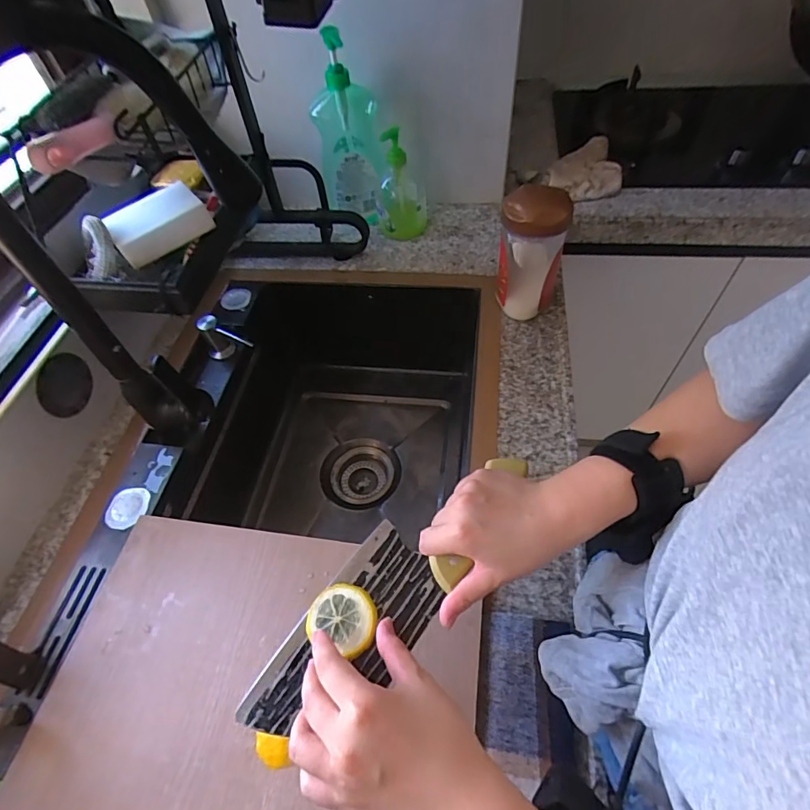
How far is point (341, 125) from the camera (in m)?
0.702
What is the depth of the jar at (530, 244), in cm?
61.9
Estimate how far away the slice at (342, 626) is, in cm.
34.3
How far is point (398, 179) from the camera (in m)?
0.727
